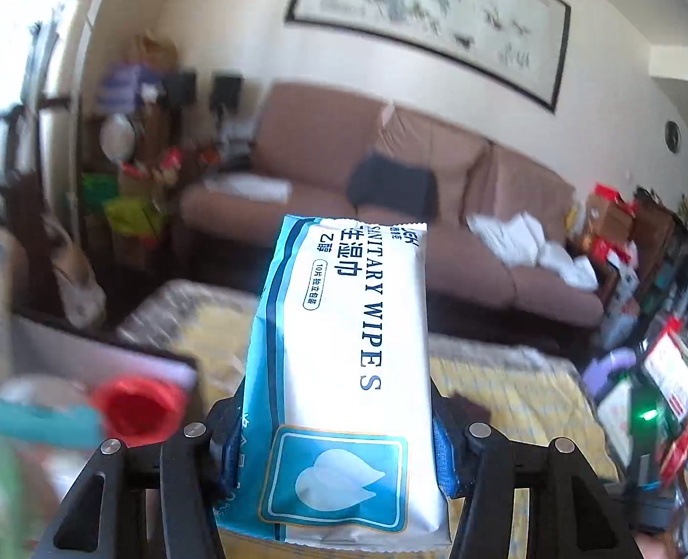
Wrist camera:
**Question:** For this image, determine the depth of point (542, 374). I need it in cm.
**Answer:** Depth: 50.8cm.

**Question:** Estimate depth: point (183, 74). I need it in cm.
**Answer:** Estimated at 115.8cm.

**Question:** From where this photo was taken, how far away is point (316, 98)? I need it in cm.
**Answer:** Approximately 132.1cm.

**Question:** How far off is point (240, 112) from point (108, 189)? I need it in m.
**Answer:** roughly 0.837m

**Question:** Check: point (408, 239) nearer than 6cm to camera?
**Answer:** No.

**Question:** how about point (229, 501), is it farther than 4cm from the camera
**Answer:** Yes.

